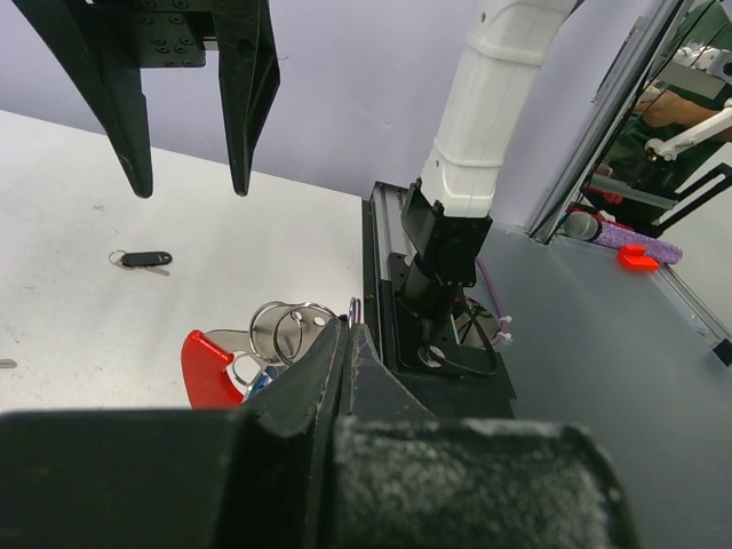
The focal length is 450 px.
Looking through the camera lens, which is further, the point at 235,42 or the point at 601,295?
the point at 601,295

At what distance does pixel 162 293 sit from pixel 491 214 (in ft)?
1.833

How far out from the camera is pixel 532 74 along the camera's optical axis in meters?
0.348

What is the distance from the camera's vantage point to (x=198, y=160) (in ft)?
2.173

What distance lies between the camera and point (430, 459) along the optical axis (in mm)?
31

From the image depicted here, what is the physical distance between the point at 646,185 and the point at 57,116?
1389mm

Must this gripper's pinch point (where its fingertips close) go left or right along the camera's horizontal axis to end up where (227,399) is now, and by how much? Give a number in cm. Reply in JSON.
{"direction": "left", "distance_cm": 5.2}

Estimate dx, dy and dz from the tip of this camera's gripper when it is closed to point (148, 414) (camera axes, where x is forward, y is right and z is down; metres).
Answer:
(-0.116, -0.011, -0.007)

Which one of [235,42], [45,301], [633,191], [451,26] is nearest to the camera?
[235,42]

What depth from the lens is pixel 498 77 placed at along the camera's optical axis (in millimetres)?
343

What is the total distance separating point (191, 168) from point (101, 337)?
1.090ft

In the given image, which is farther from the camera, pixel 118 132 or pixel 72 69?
pixel 118 132

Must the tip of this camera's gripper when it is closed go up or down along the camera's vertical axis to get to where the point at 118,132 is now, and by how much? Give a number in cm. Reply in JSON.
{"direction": "up", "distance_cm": 9.2}

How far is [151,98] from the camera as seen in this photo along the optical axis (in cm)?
67.1

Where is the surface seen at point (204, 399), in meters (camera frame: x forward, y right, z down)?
(0.194, -0.069, 0.052)

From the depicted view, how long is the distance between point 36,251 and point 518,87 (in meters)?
0.468

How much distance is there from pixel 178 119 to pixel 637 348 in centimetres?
74.5

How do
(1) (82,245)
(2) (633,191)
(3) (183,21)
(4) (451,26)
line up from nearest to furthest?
(3) (183,21)
(1) (82,245)
(4) (451,26)
(2) (633,191)

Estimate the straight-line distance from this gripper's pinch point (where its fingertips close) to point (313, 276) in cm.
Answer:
38.4

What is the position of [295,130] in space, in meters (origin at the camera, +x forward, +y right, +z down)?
(0.708, -0.107, -0.234)

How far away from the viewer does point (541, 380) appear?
0.496 metres

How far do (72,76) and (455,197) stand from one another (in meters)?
0.292

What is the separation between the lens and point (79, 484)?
0.100ft

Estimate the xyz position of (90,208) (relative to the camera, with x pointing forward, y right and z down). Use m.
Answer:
(0.508, -0.311, -0.081)

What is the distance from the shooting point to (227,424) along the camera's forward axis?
34mm

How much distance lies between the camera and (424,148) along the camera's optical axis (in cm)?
73.0

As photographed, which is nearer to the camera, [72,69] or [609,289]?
[72,69]
